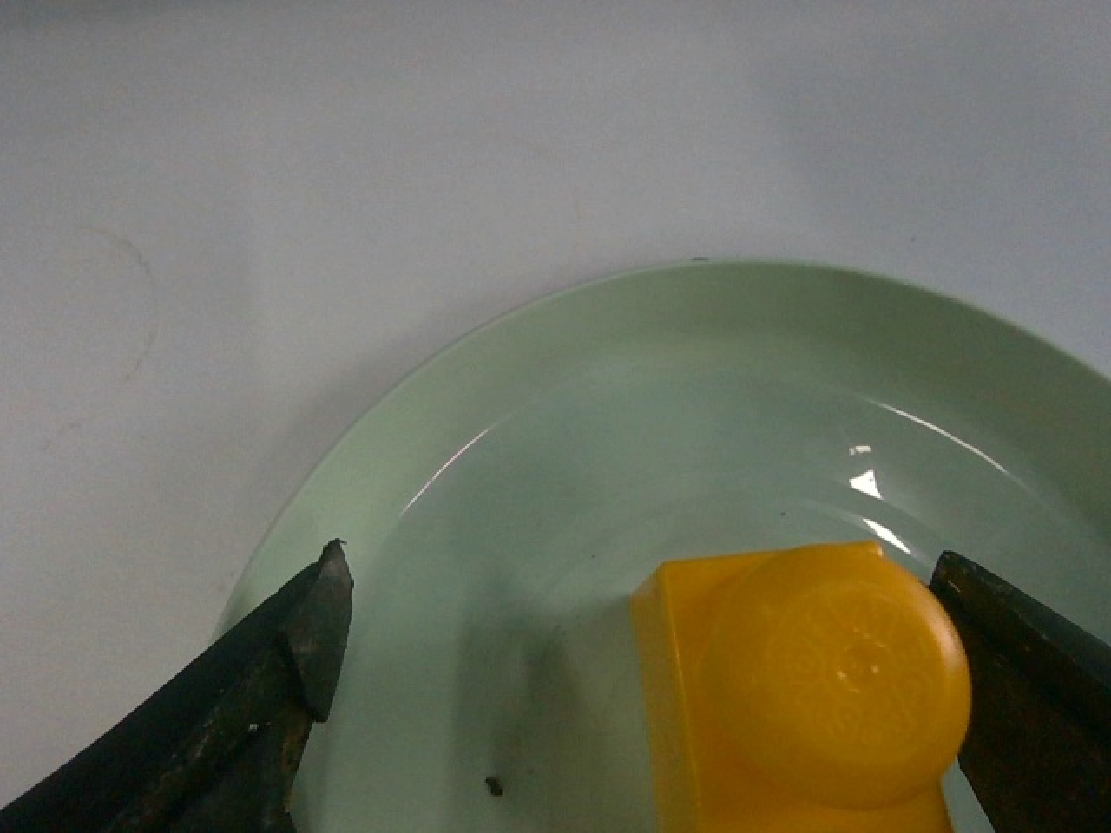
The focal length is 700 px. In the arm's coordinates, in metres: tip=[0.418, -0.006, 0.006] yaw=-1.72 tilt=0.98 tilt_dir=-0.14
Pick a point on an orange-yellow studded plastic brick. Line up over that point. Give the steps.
Orange-yellow studded plastic brick: at (809, 693)
Where the gripper would land: (622, 626)
Gap right in the image ≈ 0.017 m
Gap up in the image ≈ -0.017 m
Image right, in the arm's axes = (cos(yaw), sin(yaw)) = (cos(-1.72), sin(-1.72)) = (-0.149, -0.989)
Image up, in the arm's axes = (-sin(yaw), cos(yaw)) = (0.989, -0.149)
Move = gap right × image right + gap up × image up = 0.017 × (-0.149, -0.989) + (-0.017) × (0.989, -0.149) = (-0.019, -0.014) m
Target = tip + move = (0.418, -0.006) + (-0.019, -0.014) = (0.399, -0.020) m
Distance to move = √((-0.019)² + (-0.014)²) = 0.024 m
Lined up already (within 0.02 m)? 0.024 ≥ 0.02, so no
